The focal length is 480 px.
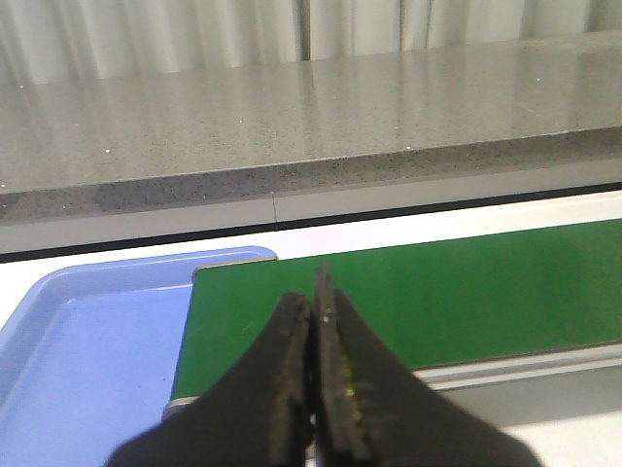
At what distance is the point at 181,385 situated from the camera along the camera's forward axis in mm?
318

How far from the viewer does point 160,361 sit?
421mm

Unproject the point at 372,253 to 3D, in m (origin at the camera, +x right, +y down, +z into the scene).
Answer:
(0.056, 0.036, 0.436)

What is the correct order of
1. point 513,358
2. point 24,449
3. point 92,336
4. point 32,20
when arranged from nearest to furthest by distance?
point 513,358 < point 24,449 < point 92,336 < point 32,20

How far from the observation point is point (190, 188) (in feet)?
1.852

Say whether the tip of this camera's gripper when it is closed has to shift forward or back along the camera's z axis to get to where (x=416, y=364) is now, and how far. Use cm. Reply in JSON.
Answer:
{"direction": "forward", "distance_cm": 20.4}

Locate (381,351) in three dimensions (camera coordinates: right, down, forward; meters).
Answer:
(0.012, 0.024, 0.083)

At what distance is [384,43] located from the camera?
1003mm

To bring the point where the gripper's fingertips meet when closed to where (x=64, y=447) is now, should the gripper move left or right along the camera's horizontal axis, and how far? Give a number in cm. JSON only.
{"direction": "left", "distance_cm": 18.0}

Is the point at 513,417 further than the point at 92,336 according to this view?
No

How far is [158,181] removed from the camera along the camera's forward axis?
0.556 metres

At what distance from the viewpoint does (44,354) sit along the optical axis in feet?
1.433

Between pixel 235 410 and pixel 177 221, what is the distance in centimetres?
54.4

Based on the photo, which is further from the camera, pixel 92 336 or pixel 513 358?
pixel 92 336

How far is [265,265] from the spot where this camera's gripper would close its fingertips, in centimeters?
31.6

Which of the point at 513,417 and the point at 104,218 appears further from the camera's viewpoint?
the point at 104,218

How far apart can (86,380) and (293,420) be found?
1.339ft

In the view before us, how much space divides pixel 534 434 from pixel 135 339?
0.339m

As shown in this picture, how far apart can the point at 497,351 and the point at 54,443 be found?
32.5 cm

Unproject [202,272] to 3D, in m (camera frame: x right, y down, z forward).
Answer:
(-0.096, 0.052, 0.424)

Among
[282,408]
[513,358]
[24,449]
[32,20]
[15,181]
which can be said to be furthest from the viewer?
[32,20]

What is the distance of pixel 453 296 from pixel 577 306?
0.287 feet

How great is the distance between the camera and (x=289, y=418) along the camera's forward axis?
0.203 ft

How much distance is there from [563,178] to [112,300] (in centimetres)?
55.3

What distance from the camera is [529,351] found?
0.324 m

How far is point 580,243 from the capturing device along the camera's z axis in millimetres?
423

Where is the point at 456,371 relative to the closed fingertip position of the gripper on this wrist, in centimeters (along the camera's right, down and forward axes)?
(9.5, 7.0, 19.9)
